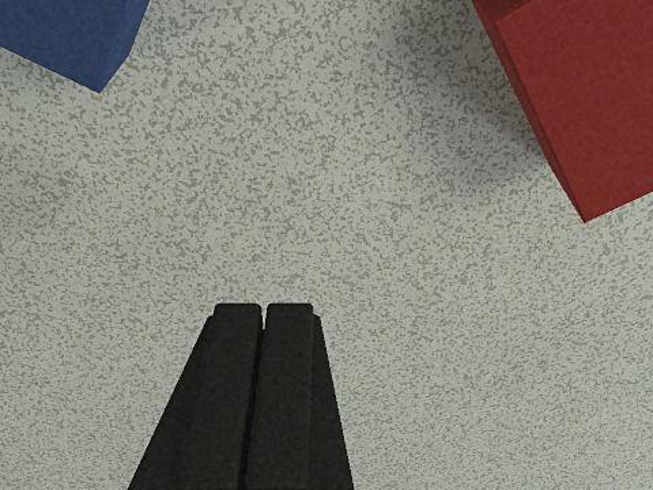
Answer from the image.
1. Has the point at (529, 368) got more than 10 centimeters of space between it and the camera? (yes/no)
yes
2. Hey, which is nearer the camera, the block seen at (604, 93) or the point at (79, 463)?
the block seen at (604, 93)
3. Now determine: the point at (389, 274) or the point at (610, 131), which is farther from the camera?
the point at (389, 274)
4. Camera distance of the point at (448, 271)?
25.8 centimeters
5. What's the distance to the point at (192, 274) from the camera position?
25.8 centimeters
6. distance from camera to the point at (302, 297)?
26.7 centimeters
